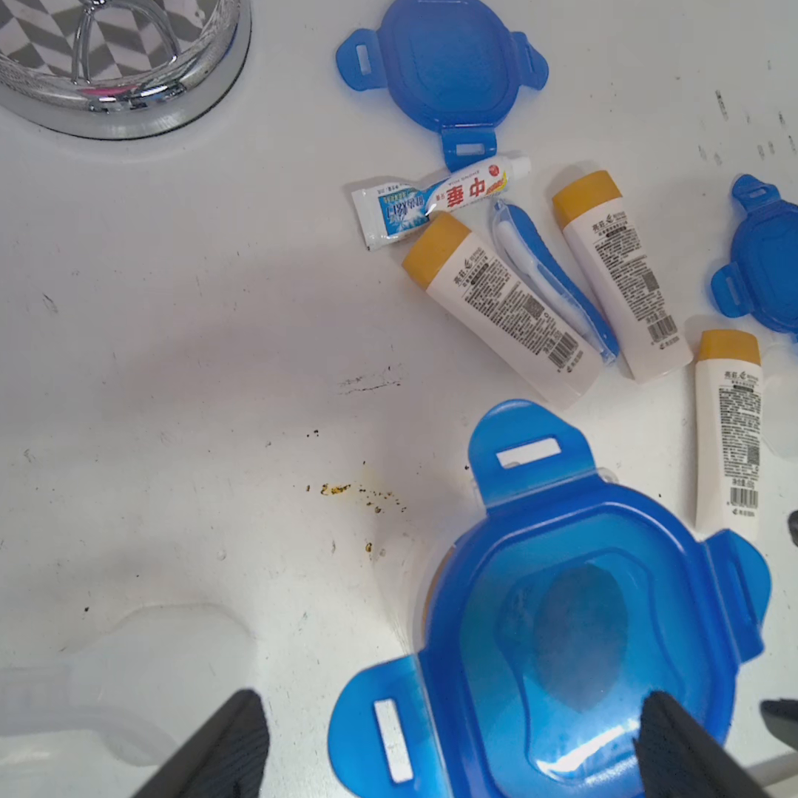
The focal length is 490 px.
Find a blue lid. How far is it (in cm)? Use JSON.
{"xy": [442, 54], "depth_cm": 29.3}
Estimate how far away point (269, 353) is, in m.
0.259
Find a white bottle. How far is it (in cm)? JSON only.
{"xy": [600, 233], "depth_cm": 29.2}
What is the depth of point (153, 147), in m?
0.258
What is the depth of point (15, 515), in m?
0.224
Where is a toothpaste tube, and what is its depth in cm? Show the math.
Position in the image: (398, 208)
Endpoints: (359, 222), (528, 170)
Span in the image = √((528 − 359)² + (222 − 170)²) = 177 px
Actual span ≈ 10.7 cm
Distance from the camera = focal length × actual span / span in the image = 490 × 10.7 / 177 = 29.6 cm
